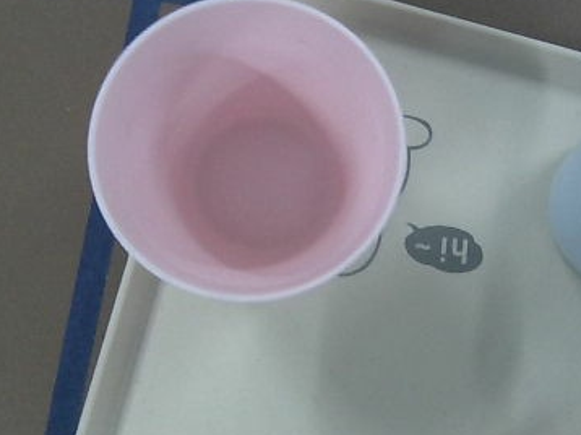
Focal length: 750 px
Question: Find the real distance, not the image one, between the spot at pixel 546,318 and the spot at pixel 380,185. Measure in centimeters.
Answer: approximately 10.3 cm

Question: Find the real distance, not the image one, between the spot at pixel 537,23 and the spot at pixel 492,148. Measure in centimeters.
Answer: approximately 5.1 cm

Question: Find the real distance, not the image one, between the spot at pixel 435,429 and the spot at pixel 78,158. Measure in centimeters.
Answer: approximately 15.6 cm

